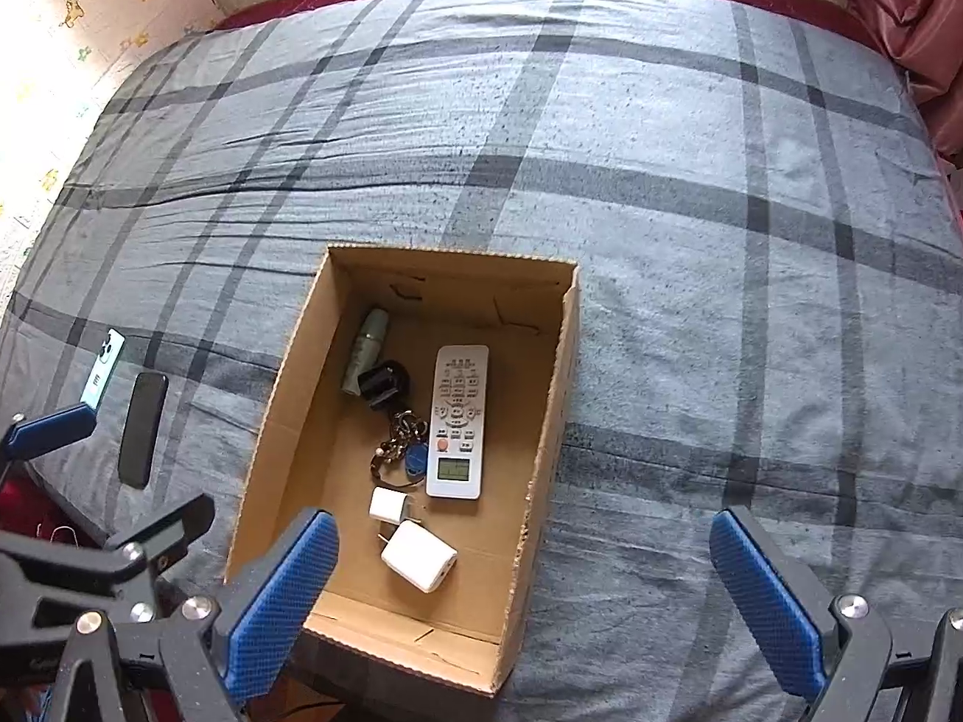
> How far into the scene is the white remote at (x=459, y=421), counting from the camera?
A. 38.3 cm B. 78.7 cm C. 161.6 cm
A. 38.3 cm
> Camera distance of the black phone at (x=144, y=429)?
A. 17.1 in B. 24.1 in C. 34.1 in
A. 17.1 in
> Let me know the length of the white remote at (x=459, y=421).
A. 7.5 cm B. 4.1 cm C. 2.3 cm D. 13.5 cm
D. 13.5 cm
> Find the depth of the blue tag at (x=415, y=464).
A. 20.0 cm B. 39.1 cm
B. 39.1 cm
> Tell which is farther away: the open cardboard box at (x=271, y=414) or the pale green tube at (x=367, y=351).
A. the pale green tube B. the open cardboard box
A. the pale green tube
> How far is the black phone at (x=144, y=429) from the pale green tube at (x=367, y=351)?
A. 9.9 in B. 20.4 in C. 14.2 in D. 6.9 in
C. 14.2 in
